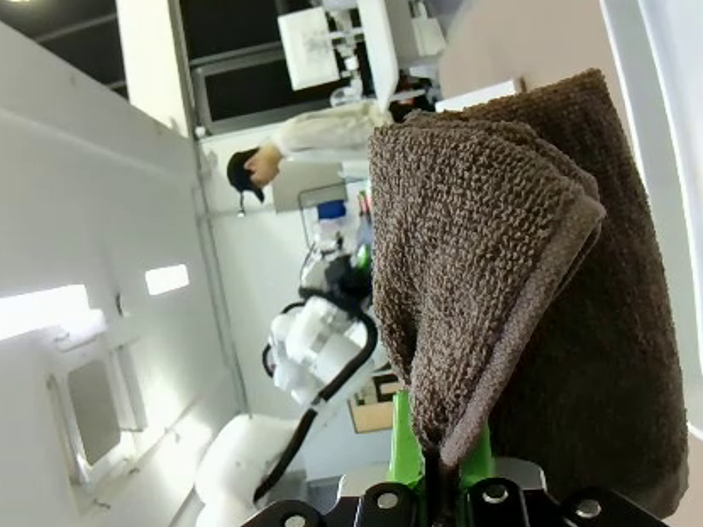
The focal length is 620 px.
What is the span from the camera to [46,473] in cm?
249.3

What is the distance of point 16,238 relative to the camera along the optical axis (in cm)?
268.5

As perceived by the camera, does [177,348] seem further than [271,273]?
No

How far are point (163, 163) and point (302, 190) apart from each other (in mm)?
1267

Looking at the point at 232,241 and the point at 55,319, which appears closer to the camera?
the point at 55,319

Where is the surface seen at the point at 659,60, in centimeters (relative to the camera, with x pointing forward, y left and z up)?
(38.0, -21.7, 14.0)

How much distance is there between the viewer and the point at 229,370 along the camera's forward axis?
218.53 inches

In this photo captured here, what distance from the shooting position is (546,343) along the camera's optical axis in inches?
5.48

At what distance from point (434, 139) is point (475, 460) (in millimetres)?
67

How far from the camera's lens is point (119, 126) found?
4.315 m

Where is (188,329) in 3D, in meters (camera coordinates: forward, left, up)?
(4.856, 1.307, -0.538)

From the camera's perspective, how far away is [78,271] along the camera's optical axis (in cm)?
326.5

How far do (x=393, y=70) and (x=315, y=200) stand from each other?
12.150ft

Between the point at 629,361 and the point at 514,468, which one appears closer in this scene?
the point at 514,468

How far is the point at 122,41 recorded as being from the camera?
17.542 feet

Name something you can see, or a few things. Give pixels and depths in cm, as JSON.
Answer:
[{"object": "towel", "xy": [531, 282], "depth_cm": 11.3}]

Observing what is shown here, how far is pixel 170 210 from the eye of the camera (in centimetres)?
500.4

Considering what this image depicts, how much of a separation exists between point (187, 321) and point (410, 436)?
16.167ft
